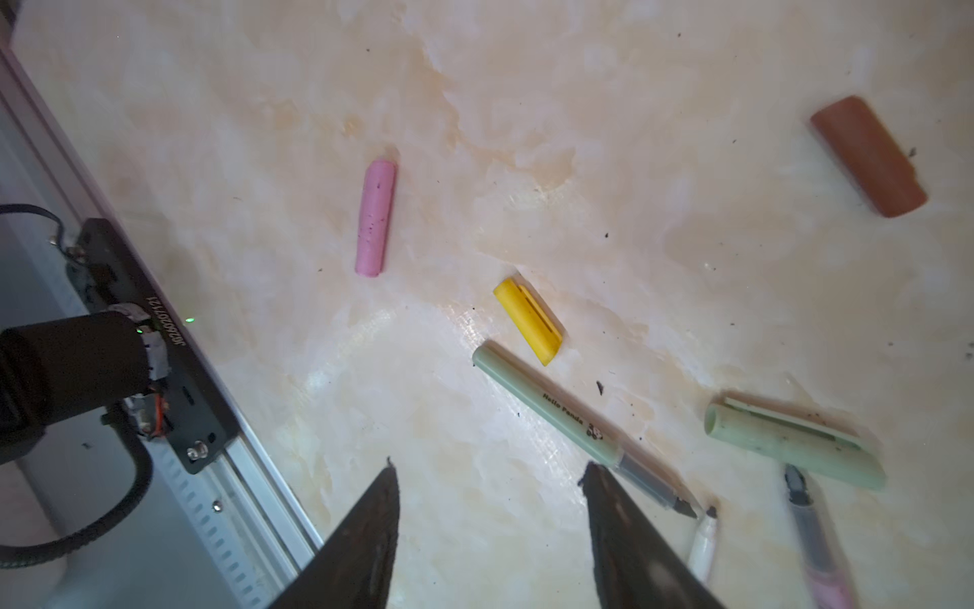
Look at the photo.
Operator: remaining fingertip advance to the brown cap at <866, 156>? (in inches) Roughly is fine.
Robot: I'd say 2 in.
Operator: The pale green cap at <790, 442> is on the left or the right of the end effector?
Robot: From what I can see, right.
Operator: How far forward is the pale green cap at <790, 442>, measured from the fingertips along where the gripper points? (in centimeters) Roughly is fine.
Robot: 3 cm along the approach axis.
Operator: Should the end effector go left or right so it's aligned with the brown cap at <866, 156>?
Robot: Right, no doubt.
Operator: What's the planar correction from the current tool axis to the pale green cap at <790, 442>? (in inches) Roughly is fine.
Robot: Move 5 in right and 1 in down.
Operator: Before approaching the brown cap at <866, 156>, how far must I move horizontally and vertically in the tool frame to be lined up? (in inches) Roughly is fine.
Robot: Move the gripper 5 in right and 3 in up.
